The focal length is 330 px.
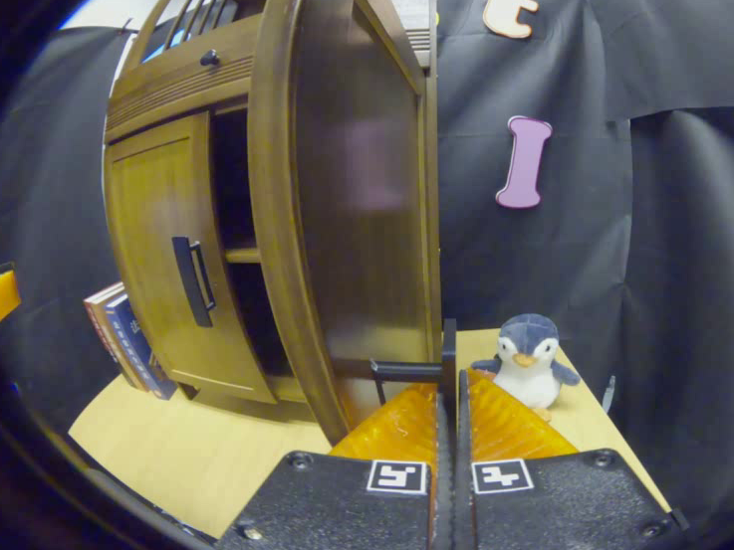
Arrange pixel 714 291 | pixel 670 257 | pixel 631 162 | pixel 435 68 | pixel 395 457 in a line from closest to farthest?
pixel 395 457, pixel 435 68, pixel 714 291, pixel 670 257, pixel 631 162

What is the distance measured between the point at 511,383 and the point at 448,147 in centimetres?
67.8

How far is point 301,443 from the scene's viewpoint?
50.8 cm

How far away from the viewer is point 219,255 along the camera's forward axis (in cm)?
40.1

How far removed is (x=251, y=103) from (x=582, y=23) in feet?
3.976

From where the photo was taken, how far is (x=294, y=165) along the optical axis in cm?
9.2

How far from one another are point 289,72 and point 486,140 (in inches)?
32.91

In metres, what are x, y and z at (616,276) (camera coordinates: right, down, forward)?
(0.770, 0.024, 0.770)

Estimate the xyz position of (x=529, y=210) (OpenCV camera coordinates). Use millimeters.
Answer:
(464, -212, 813)

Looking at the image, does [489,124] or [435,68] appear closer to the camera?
[435,68]

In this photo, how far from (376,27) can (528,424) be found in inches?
8.76

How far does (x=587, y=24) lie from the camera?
53.3 cm

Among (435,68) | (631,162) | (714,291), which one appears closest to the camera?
(435,68)

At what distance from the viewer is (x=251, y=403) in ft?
2.038

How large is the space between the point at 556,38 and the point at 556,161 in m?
0.499

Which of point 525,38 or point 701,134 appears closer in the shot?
point 701,134

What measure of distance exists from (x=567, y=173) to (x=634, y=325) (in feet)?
1.887

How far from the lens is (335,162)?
0.119m

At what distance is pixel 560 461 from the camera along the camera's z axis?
5.7 centimetres

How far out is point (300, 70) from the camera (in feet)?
0.269

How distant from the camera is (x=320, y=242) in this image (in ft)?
0.378

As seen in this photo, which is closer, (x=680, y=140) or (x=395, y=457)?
(x=395, y=457)

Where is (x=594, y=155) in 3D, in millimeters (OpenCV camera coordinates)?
(662, -408, 708)
